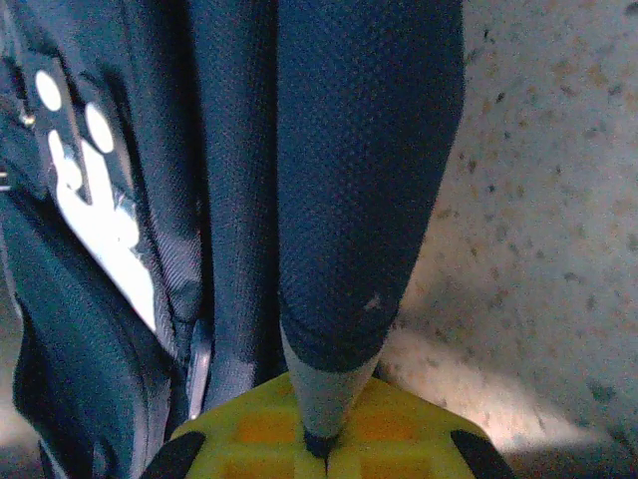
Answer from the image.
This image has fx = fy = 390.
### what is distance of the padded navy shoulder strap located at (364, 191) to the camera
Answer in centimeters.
Depth: 4.9 centimeters.

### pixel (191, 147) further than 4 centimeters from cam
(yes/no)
Yes

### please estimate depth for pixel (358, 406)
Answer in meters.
Somewhere near 0.071 meters.

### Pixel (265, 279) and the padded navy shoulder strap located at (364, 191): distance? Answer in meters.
roughly 0.043 meters

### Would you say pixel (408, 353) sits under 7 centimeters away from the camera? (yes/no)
No

